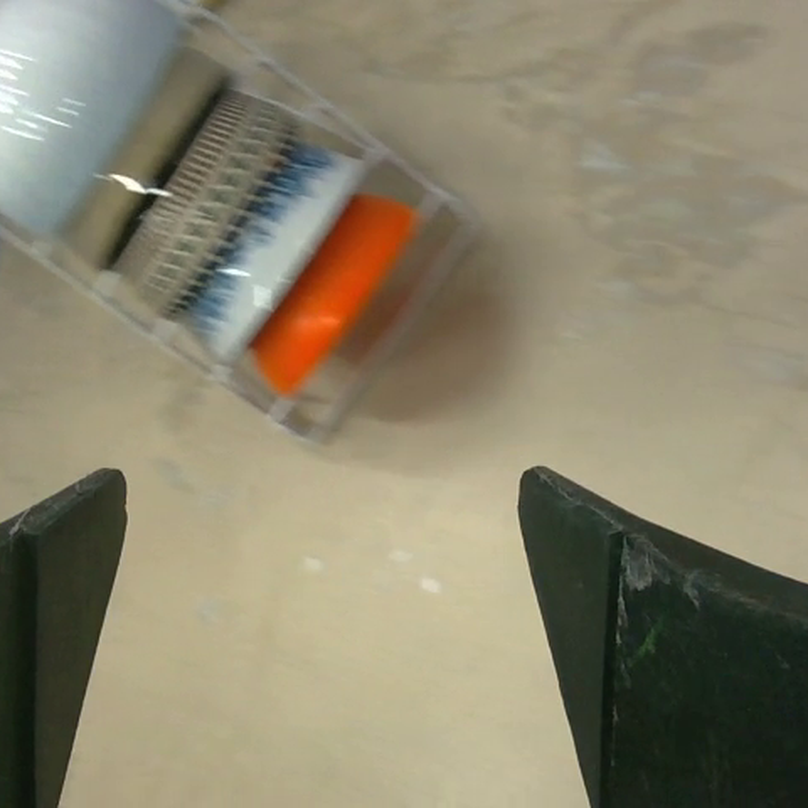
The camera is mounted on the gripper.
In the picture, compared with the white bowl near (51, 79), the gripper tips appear lower.
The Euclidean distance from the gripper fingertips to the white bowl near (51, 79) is 0.20 metres.
